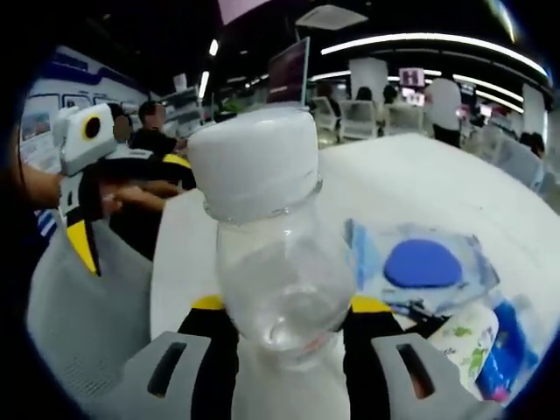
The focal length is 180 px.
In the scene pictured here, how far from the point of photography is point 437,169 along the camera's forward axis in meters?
0.405

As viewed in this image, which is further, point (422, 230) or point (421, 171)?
point (421, 171)

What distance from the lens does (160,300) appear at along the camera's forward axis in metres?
0.186

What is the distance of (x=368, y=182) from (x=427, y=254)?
227mm

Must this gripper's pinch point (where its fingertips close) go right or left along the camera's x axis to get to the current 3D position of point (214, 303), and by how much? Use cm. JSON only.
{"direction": "left", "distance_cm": 5.1}

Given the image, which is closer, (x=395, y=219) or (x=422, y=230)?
(x=422, y=230)

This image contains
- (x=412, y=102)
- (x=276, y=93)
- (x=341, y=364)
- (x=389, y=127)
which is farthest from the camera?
(x=412, y=102)

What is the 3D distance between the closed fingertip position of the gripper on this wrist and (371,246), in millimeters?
121

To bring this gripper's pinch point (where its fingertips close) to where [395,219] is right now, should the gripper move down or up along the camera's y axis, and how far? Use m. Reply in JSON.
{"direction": "up", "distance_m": 0.046}

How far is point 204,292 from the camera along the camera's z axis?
198mm

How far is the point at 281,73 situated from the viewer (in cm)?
54.8

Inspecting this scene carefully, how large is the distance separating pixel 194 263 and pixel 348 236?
217 mm

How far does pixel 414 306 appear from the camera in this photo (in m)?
0.139

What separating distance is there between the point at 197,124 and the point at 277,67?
4.173 m

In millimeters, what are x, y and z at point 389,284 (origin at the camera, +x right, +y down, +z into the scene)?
(111, 79, 171)

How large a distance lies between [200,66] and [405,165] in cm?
499.6

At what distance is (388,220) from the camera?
266 mm

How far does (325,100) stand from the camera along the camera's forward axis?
2295 mm

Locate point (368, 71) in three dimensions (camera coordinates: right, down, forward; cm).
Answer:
(211.0, -374.6, 348.6)

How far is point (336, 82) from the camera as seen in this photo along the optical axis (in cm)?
408.5

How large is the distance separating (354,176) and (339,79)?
5.235 meters

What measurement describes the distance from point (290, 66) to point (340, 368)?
0.727 meters

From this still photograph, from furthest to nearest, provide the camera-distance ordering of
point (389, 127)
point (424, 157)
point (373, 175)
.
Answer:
point (389, 127), point (424, 157), point (373, 175)

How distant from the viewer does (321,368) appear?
0.384 feet

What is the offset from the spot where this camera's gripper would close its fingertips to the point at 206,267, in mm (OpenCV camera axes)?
(-127, 20, 106)

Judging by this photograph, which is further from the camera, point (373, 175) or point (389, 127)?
point (389, 127)

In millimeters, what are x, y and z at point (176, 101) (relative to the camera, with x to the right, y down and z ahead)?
(-2698, -2671, 3248)
